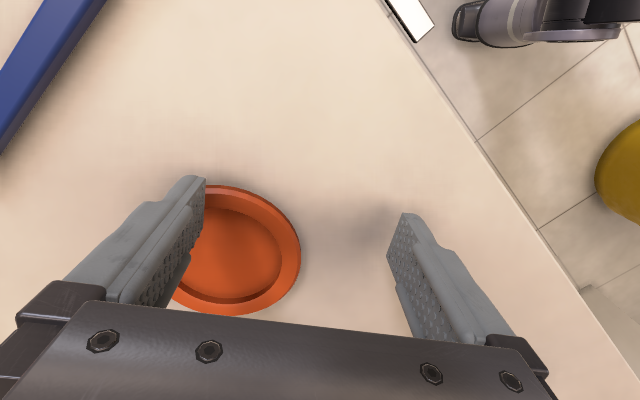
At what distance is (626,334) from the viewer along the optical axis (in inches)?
46.64

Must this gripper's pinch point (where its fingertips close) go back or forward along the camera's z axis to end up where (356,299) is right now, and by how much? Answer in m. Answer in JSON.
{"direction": "forward", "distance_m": 0.048}

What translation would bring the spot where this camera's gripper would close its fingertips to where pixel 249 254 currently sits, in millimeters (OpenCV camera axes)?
(-33, 22, 27)

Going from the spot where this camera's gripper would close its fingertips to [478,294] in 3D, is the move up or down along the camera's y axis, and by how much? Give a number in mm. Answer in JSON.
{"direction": "down", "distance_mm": 22}

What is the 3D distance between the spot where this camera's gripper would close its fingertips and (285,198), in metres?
0.019

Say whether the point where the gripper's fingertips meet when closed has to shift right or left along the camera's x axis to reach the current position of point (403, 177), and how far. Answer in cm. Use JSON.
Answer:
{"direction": "right", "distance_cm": 5.3}

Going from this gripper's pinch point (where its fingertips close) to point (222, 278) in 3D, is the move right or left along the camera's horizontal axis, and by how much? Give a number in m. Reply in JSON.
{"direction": "left", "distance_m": 0.051}

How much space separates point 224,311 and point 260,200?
8.1 cm

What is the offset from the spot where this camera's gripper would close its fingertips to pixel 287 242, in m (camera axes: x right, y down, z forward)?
(-0.010, 0.014, 0.018)

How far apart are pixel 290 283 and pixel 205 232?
58mm

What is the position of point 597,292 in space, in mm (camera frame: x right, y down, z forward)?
(1211, 404, 1338)

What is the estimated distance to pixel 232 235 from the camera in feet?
0.571

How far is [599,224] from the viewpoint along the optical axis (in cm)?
123.4

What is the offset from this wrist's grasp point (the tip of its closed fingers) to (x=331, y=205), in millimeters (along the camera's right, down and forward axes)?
(15, -7, 15)

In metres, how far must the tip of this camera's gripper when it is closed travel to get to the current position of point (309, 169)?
0.026

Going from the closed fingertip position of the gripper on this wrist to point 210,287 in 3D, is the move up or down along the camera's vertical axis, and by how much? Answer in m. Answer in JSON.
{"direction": "down", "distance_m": 0.044}

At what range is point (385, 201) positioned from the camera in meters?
0.169

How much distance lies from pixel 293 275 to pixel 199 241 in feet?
0.188

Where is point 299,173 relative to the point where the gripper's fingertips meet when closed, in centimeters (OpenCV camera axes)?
(-0.2, -2.4, 0.6)

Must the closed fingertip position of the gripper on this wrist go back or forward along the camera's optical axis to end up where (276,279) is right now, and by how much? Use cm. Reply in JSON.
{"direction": "forward", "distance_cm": 3.2}
